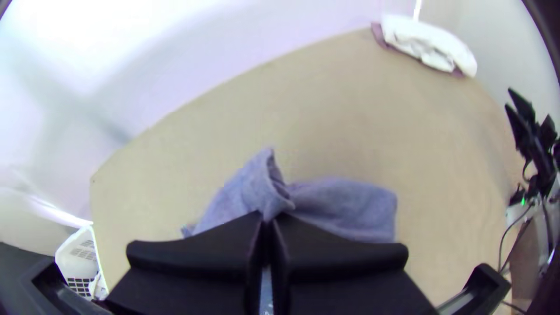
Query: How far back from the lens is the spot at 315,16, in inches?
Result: 18.3 in.
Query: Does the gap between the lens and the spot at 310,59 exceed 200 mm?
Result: Yes.
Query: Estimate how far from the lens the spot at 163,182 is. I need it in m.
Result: 0.369 m.
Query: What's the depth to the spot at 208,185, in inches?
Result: 13.7 in.
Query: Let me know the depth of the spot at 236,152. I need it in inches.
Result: 14.3 in.
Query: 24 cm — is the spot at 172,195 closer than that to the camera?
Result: No.
